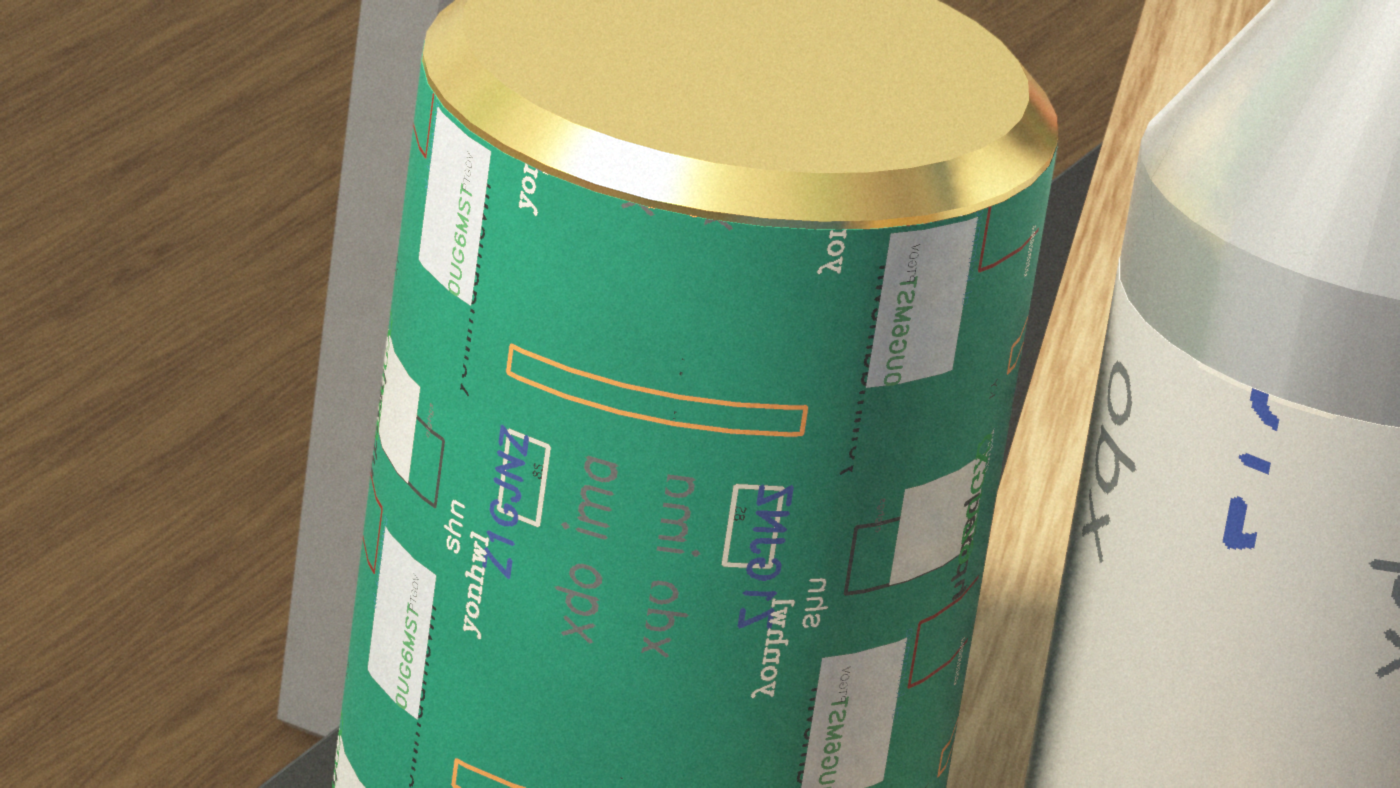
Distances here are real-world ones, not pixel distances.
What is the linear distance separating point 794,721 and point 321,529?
166.8 cm

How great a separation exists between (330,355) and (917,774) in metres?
1.62

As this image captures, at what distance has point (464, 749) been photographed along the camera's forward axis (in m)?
0.70

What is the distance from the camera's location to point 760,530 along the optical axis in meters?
0.68

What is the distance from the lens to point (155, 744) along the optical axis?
2376mm

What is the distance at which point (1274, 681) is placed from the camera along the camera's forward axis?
27.16 inches

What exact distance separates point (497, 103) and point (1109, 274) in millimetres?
262

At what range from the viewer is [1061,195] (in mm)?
956

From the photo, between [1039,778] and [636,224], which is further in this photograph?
[1039,778]

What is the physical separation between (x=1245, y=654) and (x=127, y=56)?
232.5cm

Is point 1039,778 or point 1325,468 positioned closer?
point 1325,468

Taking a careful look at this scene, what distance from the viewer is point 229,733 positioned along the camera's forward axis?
2.39 m

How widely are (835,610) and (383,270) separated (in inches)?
63.67

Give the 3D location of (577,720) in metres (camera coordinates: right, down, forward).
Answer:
(-0.014, 0.037, 0.696)

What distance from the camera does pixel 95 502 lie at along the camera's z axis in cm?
255.2

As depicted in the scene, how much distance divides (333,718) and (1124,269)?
1.71 m

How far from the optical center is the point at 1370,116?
67.1cm

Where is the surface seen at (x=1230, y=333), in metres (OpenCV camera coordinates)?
(0.059, -0.007, 0.678)

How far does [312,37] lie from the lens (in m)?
3.03

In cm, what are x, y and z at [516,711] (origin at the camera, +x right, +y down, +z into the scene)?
(-2.1, 3.7, 69.9)
